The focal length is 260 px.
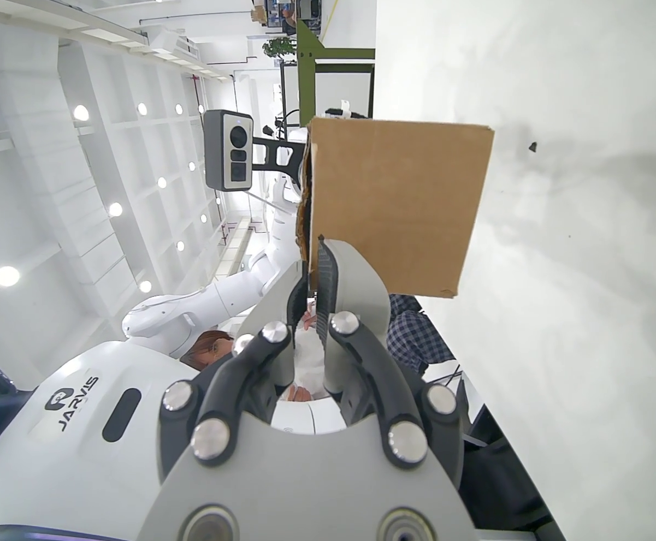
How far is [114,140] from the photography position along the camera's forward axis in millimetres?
3678

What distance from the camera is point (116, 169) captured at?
12.198 feet

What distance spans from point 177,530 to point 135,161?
557.0cm

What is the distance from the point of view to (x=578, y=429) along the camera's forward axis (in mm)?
186

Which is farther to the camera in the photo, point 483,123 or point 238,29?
point 238,29

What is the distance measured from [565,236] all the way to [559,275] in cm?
3.1

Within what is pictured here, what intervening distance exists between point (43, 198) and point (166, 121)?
2823mm

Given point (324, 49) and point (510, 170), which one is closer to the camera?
point (510, 170)

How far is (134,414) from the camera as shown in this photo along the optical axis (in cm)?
32.5

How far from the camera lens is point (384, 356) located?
7.7cm

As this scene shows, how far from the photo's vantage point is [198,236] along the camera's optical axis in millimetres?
5926

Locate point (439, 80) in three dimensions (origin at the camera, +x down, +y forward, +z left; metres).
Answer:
(-0.249, 0.321, -0.146)

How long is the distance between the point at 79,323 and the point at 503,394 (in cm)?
502.1

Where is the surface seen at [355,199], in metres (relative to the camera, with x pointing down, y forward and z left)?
(-0.037, 0.135, -0.014)

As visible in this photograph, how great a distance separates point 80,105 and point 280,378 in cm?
548.0

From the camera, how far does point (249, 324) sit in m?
0.092

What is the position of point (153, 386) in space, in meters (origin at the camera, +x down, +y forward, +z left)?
(0.168, 0.363, 0.252)

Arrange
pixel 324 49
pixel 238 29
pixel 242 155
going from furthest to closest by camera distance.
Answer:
1. pixel 238 29
2. pixel 324 49
3. pixel 242 155

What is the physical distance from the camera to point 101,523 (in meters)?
0.249

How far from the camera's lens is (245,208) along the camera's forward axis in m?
6.352

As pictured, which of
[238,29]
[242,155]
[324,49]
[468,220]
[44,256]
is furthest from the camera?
[238,29]

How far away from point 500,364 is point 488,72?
0.298m

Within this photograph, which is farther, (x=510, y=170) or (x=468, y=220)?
(x=510, y=170)
